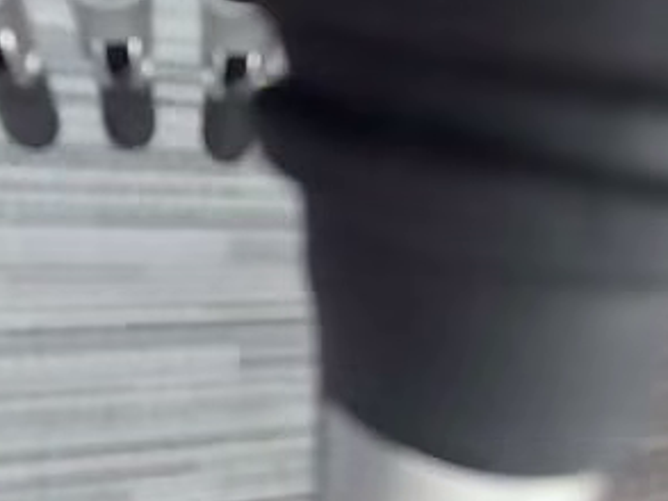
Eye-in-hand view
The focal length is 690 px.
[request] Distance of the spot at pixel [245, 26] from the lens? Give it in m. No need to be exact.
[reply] 0.13 metres
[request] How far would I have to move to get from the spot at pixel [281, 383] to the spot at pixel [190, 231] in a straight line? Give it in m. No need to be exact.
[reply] 0.17 metres
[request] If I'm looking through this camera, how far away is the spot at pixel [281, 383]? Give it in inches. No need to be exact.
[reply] 26 inches
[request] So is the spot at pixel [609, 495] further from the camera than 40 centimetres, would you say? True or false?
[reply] true
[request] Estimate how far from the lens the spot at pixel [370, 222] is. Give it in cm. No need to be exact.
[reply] 6 centimetres
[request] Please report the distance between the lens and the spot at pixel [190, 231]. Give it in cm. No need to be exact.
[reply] 66 centimetres
